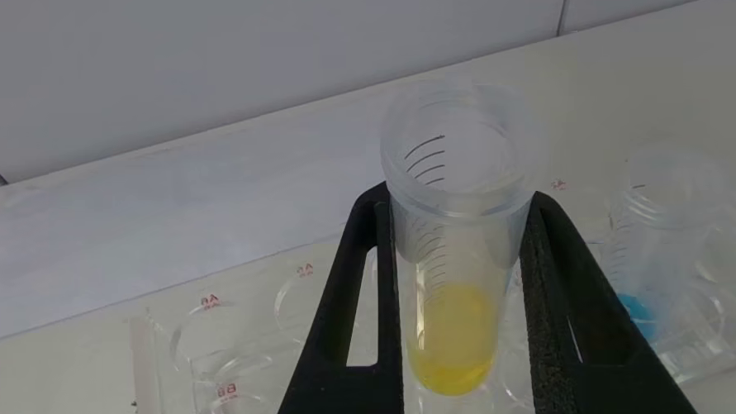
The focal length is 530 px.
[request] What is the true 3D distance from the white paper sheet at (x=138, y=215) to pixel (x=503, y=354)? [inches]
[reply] 8.6 inches.
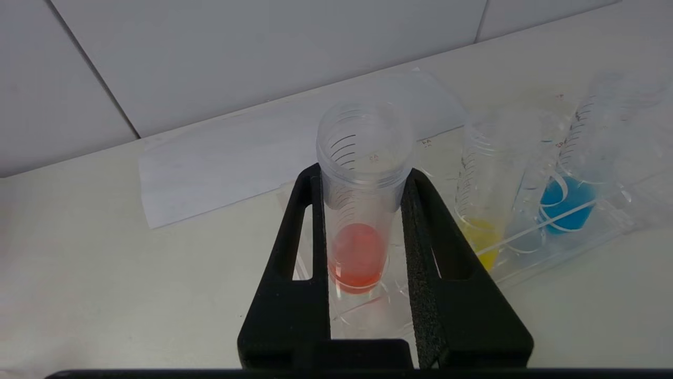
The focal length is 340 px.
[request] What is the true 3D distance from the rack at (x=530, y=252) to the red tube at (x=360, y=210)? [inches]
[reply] 7.2 inches.
